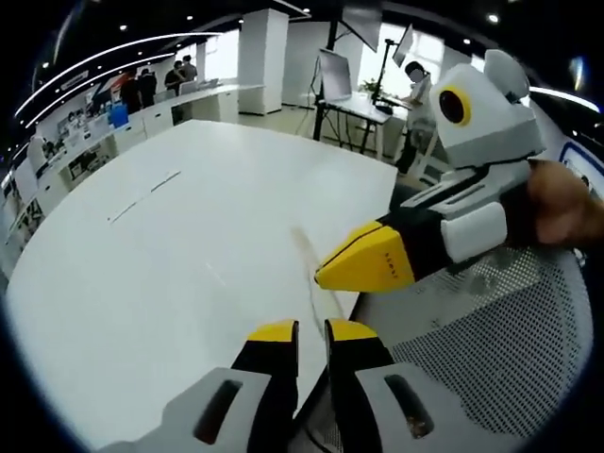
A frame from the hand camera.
In this picture, how far from the camera is the white table near (170, 264), in millimetres? Digits only. If it isn't there, say "missing".
290
What's the camera depth reading for pixel (384, 256), in millimetres? Digits only.
82
Pixel (478, 249) — depth, in millimetres? Digits only.
63
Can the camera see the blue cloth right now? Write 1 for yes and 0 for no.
0
